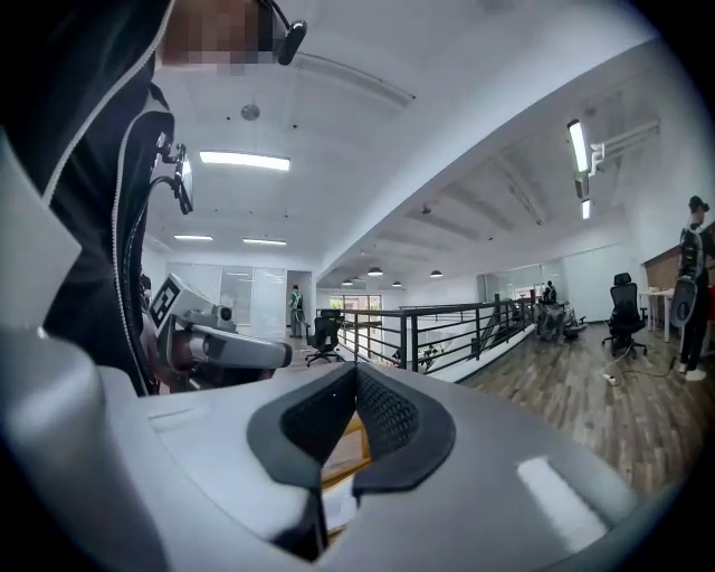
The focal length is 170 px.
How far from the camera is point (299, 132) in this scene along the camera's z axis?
80.62 inches

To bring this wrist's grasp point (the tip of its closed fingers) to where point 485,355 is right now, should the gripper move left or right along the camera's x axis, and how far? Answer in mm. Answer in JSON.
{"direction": "right", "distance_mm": 2184}

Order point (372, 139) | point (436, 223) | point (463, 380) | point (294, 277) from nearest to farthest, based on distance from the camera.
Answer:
1. point (463, 380)
2. point (372, 139)
3. point (436, 223)
4. point (294, 277)

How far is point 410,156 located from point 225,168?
3418 mm

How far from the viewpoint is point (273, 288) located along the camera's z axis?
17.033ft

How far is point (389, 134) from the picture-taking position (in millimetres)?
1999

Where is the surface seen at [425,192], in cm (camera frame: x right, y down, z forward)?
(66.1, -85.4, 151.3)

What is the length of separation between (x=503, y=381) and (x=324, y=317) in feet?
8.717

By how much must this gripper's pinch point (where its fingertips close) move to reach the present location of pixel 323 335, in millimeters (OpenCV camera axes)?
(-575, 896, 2583)

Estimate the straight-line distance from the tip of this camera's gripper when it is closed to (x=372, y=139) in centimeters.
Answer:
309.2

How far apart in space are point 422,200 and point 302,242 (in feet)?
15.730

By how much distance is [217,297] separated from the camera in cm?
446.8

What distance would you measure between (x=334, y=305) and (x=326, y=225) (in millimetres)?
3034

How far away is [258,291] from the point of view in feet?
16.434

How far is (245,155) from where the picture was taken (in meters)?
1.560

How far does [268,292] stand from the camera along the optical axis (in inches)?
201.70

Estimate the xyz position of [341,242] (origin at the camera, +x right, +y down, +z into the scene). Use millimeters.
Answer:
(-386, -797, 3723)

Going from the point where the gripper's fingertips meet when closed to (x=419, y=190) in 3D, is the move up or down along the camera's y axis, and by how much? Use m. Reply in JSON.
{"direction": "up", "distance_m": 0.911}

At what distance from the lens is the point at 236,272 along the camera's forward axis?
15.764 feet

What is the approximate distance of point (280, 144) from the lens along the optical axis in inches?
87.75

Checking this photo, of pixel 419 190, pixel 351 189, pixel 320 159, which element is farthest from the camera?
pixel 351 189

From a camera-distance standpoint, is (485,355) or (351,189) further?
(351,189)

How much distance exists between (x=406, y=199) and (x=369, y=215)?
90.5 cm

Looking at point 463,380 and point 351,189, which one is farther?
point 351,189

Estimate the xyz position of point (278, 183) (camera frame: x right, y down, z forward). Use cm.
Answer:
(-171.5, -203.8, 316.1)

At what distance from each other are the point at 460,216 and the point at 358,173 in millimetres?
3208

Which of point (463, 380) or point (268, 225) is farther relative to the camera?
point (268, 225)
